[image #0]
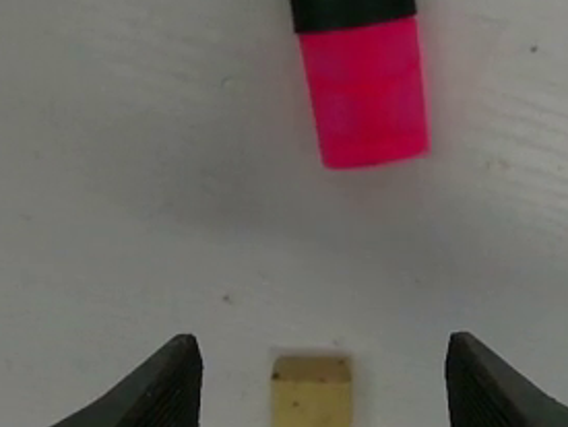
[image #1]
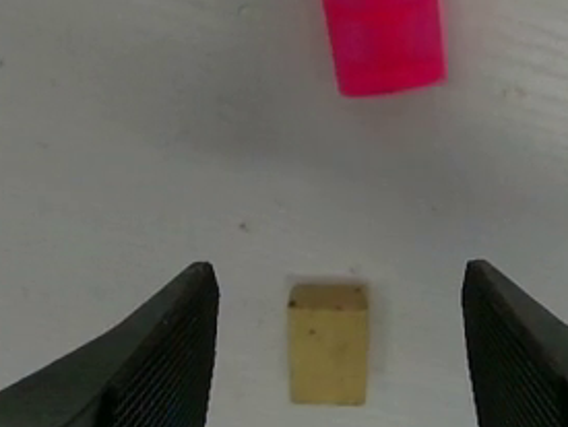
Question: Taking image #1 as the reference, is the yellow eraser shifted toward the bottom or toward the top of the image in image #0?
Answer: toward the bottom

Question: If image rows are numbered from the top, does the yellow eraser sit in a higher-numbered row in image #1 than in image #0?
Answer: no

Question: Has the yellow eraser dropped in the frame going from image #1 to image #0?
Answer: yes

